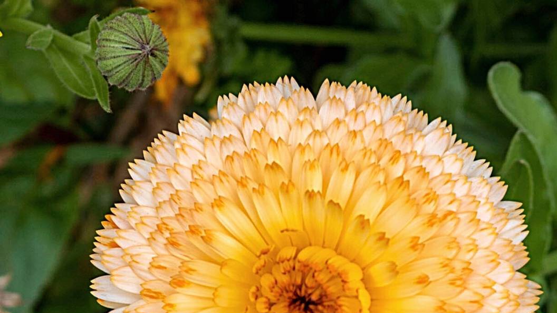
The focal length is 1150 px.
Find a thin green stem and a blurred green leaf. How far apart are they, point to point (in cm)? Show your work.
Thin green stem: pixel (322, 36), depth: about 23.9 cm
Blurred green leaf: pixel (551, 145), depth: about 21.7 cm
Offset in the image plane: about 5.1 cm
Depth offset = 23.9 - 21.7 = 2.2 cm
Straight-line distance = sqrt(offset in the image plane^2 + depth offset^2) = sqrt(5.1^2 + 2.2^2) = 5.6 cm
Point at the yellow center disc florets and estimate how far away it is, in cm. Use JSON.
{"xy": [311, 300], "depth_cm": 17.9}
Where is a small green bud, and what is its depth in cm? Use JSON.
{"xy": [132, 51], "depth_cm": 16.7}
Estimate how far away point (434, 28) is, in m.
0.227
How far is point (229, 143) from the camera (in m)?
0.169
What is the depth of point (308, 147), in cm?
16.5
